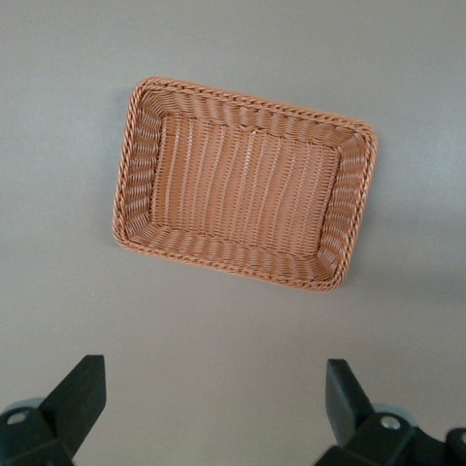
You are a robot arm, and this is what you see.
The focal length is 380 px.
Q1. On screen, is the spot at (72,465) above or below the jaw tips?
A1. Below

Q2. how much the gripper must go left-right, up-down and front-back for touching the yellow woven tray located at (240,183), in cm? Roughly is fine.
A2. Right by 1 cm / up by 11 cm / forward by 43 cm

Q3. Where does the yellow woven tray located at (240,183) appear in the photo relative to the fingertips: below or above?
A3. Above

